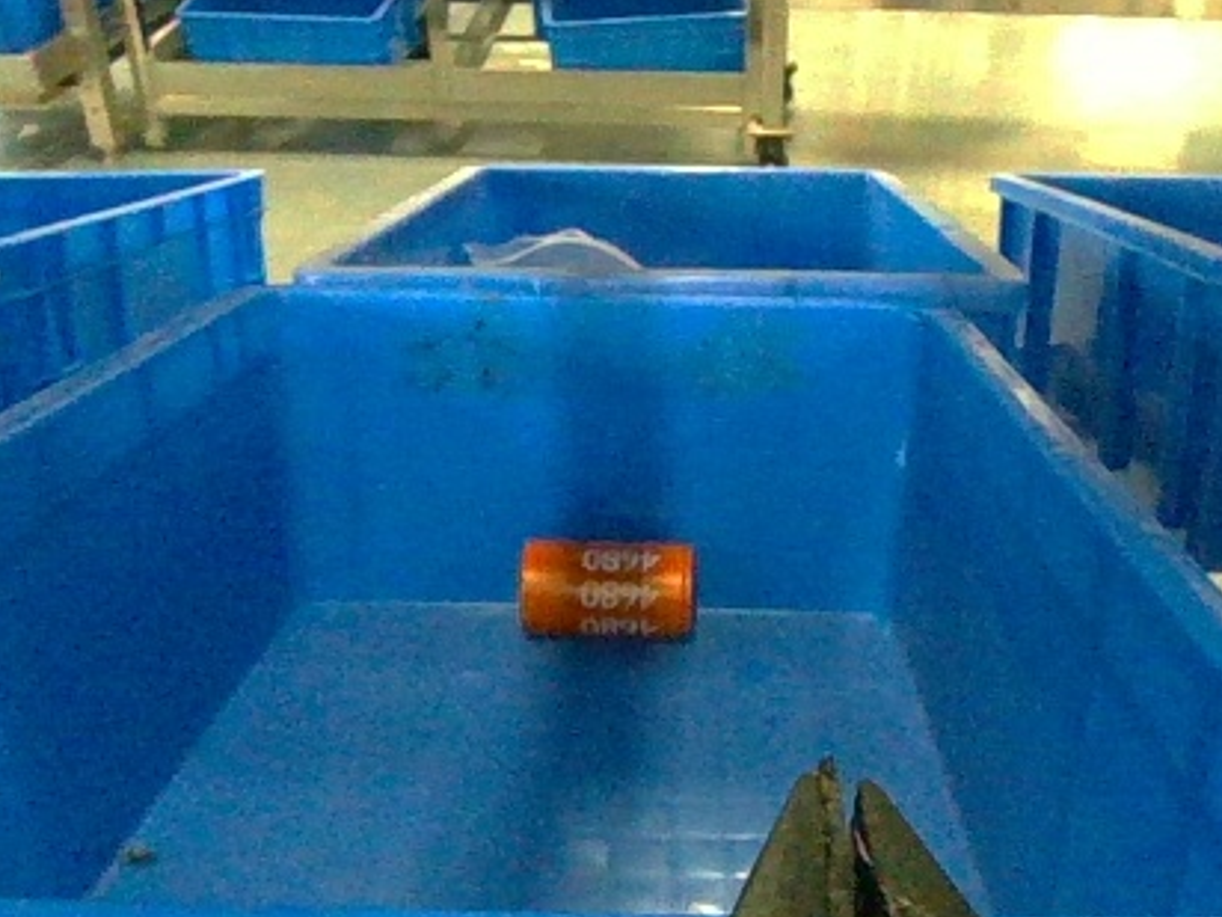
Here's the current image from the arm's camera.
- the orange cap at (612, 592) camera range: 54 cm
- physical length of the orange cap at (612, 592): 8 cm
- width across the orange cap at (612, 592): 4 cm
